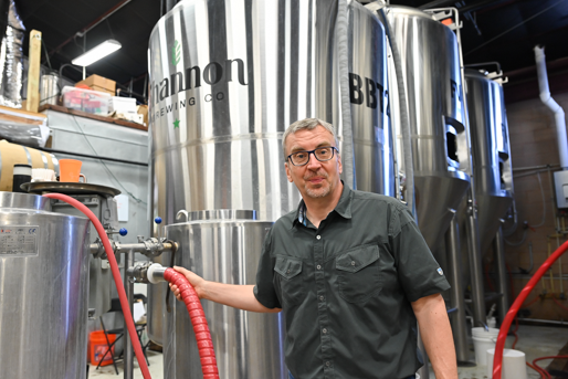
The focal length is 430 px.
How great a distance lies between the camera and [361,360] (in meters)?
1.31

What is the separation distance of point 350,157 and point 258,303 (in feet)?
3.49

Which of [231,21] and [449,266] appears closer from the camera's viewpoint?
[231,21]

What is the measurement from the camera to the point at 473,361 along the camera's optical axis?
15.2ft

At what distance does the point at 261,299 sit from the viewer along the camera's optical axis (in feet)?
5.41

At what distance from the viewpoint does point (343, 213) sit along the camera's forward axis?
1.44m

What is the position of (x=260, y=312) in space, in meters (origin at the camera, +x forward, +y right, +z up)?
(1.75, -0.10, -0.50)

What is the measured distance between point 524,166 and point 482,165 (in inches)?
85.5

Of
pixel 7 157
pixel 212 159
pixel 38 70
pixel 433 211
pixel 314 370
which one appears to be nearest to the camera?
pixel 314 370

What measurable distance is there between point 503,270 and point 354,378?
18.9 feet

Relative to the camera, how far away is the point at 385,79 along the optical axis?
3.22 m

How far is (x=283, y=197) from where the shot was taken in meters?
2.61

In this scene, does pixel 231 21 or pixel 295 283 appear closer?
pixel 295 283

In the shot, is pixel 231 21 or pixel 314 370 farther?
pixel 231 21

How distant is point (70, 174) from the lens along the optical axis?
124 inches

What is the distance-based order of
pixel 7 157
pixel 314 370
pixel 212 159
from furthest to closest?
pixel 7 157 → pixel 212 159 → pixel 314 370

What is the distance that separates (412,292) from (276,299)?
1.78 feet

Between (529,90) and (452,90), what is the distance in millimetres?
3831

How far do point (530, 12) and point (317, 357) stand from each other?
6743mm

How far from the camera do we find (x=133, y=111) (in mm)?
6305

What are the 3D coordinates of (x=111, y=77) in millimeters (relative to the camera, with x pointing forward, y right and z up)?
(9553, -3882, 2503)

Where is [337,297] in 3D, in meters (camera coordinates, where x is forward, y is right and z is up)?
(1.37, 0.17, -0.34)

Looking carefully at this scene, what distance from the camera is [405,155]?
9.23ft
